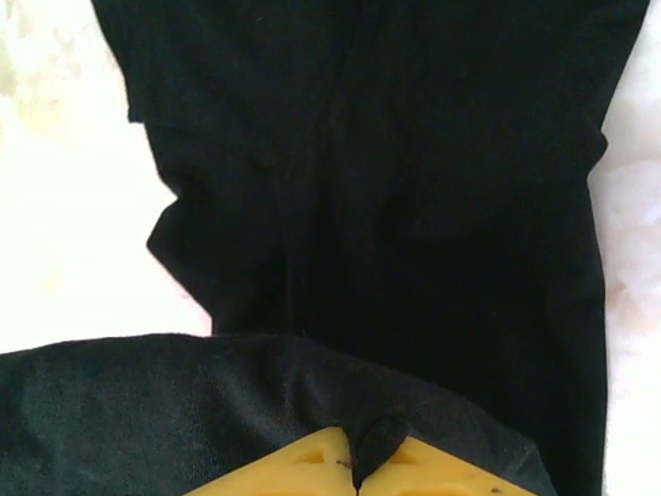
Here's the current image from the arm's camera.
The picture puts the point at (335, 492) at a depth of 69 mm.
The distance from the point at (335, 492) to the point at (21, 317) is 457 mm.
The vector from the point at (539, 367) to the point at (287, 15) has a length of 179 mm.
